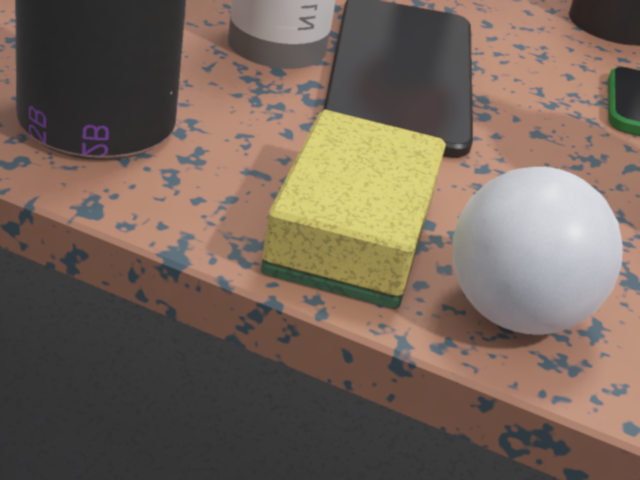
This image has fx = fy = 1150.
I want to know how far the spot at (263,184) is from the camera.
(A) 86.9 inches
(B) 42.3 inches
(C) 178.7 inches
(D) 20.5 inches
(D)
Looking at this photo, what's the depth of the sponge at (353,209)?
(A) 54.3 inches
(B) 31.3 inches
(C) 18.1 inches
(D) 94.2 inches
(C)
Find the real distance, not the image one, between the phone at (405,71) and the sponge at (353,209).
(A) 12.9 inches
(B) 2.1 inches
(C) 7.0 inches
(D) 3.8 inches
(C)
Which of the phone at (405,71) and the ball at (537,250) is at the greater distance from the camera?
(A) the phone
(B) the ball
(A)
